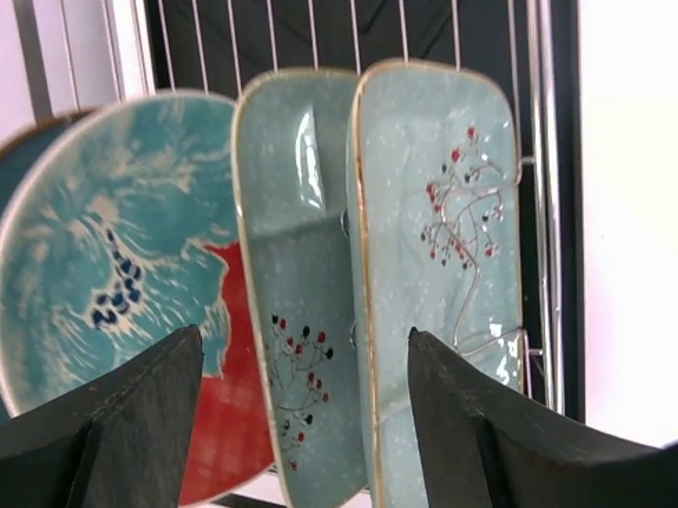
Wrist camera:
Seen from the camera, the dish rack at pixel <338, 24> lies further off than the inner round plate at pixel <118, 259> by about 0.10 meters.
Seen from the camera, the surface at <624, 337> lies further off than the surface at <339, 83> by about 0.06 meters.
The camera sees the surface at <8, 327> at a depth of 0.21 meters.
From the viewpoint of this photo, the surface at <453, 67> is 0.34 meters away.
